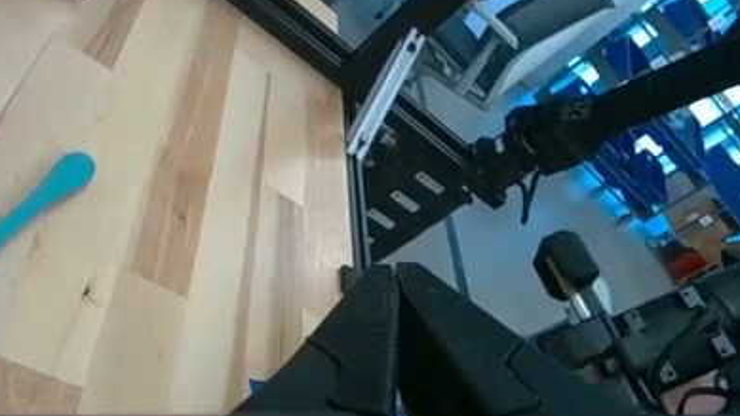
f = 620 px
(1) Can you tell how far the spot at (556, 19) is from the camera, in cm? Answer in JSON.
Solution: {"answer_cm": 272.4}
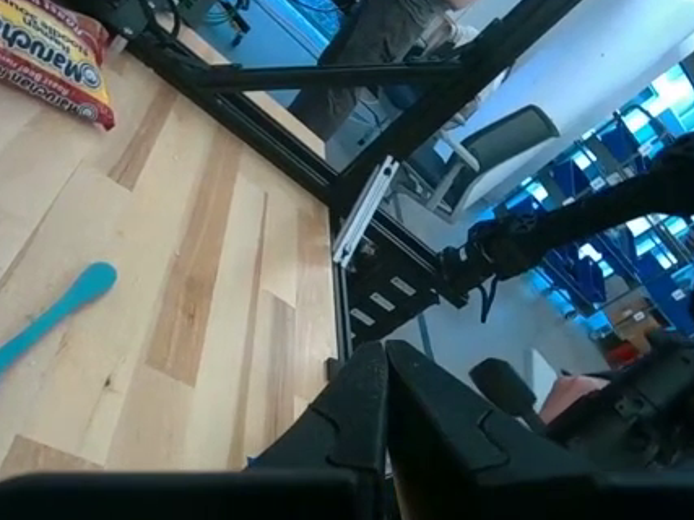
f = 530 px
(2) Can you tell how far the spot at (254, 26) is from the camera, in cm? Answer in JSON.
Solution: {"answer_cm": 334.2}
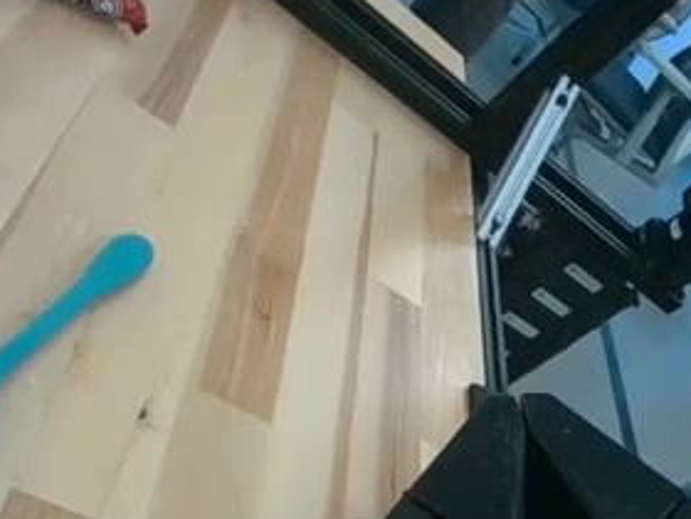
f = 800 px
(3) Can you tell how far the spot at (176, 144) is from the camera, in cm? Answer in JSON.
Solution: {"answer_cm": 44.3}
